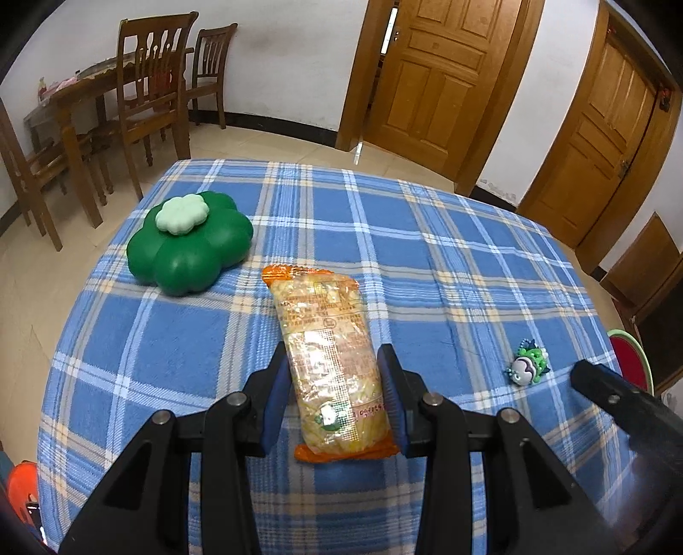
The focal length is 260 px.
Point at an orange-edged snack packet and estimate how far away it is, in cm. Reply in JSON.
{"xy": [319, 305], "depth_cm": 12.3}
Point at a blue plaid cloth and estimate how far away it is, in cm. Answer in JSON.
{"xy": [459, 278], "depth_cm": 20.6}
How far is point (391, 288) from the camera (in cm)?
18.5
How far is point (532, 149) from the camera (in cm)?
114.0
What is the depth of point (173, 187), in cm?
22.2
